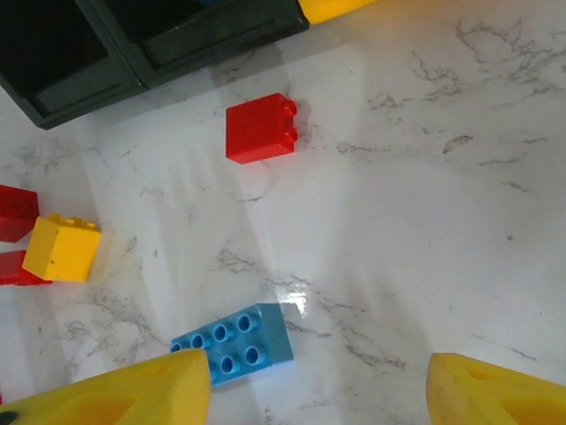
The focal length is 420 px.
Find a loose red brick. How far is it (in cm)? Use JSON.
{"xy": [260, 126], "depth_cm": 23.6}
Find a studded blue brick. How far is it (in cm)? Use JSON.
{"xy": [234, 343], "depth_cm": 21.3}
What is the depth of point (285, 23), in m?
0.219
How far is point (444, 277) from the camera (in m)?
0.189
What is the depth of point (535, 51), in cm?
18.8
